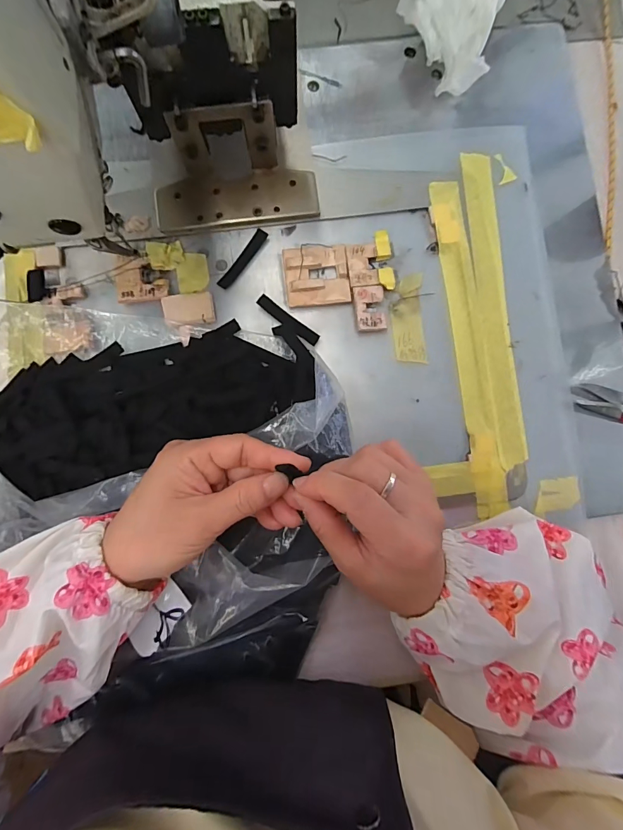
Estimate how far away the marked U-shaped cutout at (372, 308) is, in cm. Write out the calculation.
Edge pixels: (370, 285), (370, 332)
Physical size ≈ 3.6 cm
Size in pixels = 332 - 285 = 47 px
Focal length ≈ 380 px
Distance from the camera = focal length · physical size / size in pixels = 380 · 3.6 / 47 = 29.1 cm
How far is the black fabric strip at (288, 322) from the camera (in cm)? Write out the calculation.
Edge pixels: (258, 298), (317, 343)
Physical size ≈ 5.7 cm
Size in pixels = √((317 - 258)² + (343 - 298)²) = 74 px
Distance from the camera = focal length · physical size / size in pixels = 380 · 5.7 / 74 = 29.3 cm
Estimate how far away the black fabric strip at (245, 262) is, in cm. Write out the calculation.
Edge pixels: (265, 231), (221, 288)
Physical size ≈ 5.6 cm
Size in pixels = √((265 - 221)² + (288 - 231)²) = 72 px
Distance from the camera = focal length · physical size / size in pixels = 380 · 5.6 / 72 = 29.6 cm
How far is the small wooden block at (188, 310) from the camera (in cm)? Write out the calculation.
Edge pixels: (163, 312), (214, 307)
Physical size ≈ 3.9 cm
Size in pixels = √((214 - 163)² + (312 - 307)²) = 51 px
Distance from the camera = focal length · physical size / size in pixels = 380 · 3.9 / 51 = 29.1 cm
